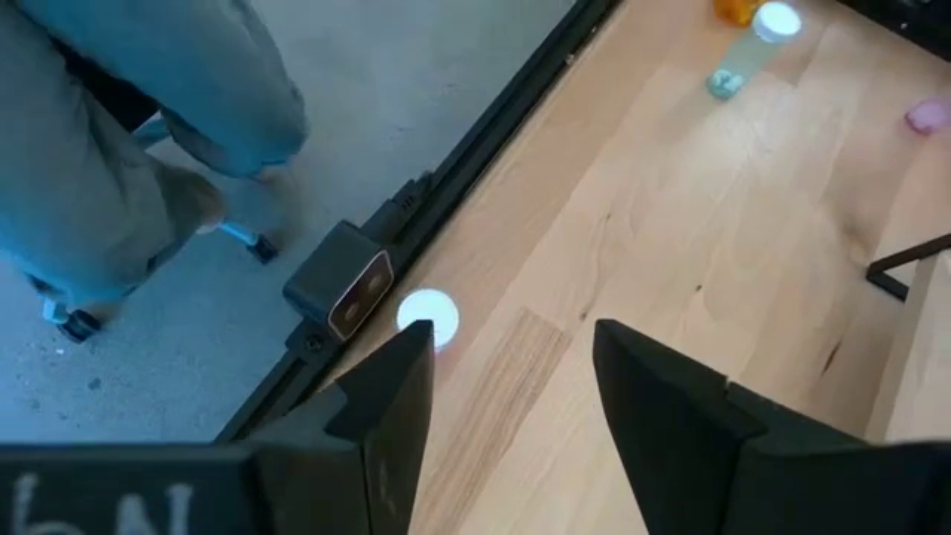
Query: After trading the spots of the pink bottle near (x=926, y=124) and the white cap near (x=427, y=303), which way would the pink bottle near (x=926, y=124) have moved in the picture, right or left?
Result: Left
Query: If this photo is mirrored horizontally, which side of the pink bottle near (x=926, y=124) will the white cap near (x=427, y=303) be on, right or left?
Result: Right
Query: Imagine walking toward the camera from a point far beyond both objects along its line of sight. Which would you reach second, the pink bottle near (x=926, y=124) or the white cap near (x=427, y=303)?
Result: The white cap
